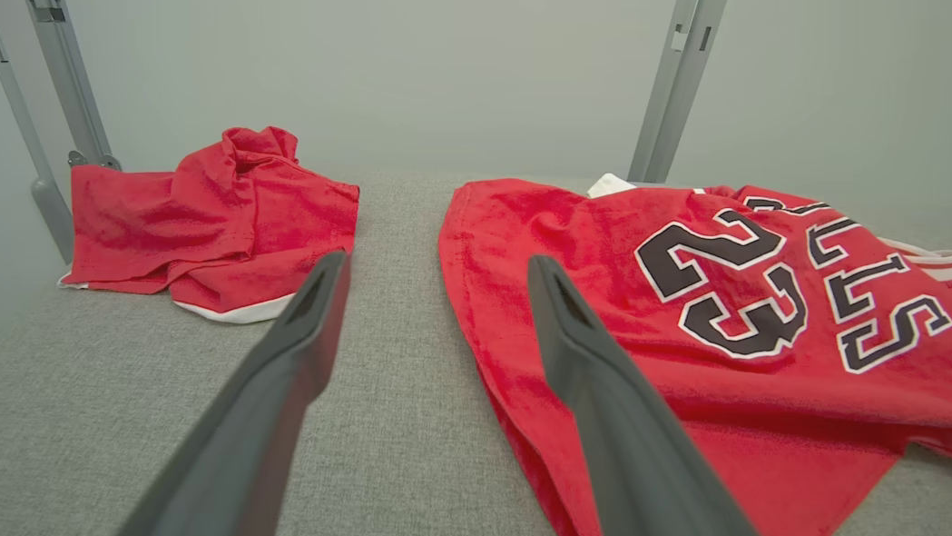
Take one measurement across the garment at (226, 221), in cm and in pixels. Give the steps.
True span: about 21.1 cm
Edge pixels: (72, 205), (353, 235)
Span in pixels = sqrt((353 - 72)^2 + (235 - 205)^2) = 283 px
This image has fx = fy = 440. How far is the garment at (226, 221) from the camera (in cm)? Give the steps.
Distance from the camera = focal length * true span / span in pixels = 440 * 21.1 / 283 = 32.8 cm
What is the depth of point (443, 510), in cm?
18.9
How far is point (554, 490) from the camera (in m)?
0.19
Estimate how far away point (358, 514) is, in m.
0.19
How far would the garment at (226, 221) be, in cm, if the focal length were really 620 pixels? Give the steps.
Distance from the camera = focal length * true span / span in pixels = 620 * 21.1 / 283 = 46.2 cm
